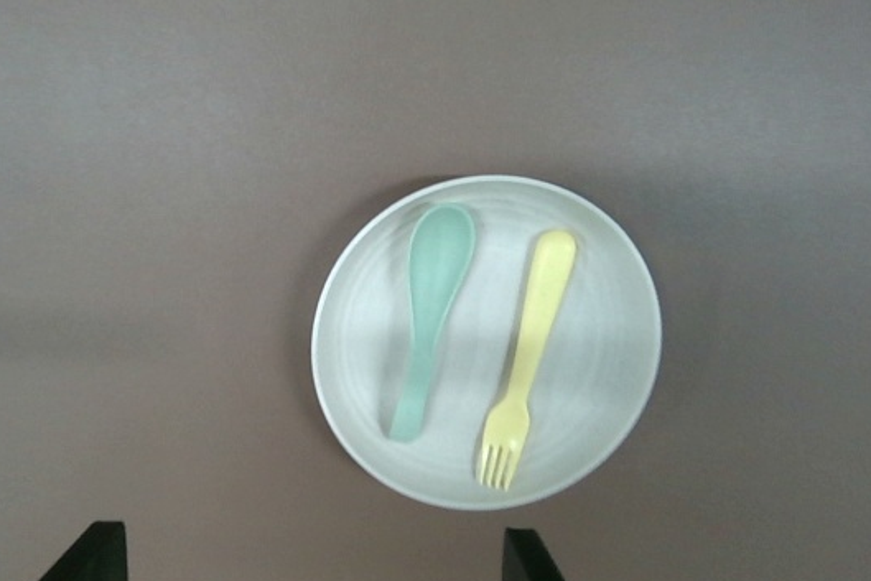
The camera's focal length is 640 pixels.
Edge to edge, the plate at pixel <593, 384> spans 20.1 cm.
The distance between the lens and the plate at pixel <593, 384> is 38.8 cm.
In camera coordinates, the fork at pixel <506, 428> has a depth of 39.5 cm.
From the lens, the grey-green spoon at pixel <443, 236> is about 35.1 cm away.
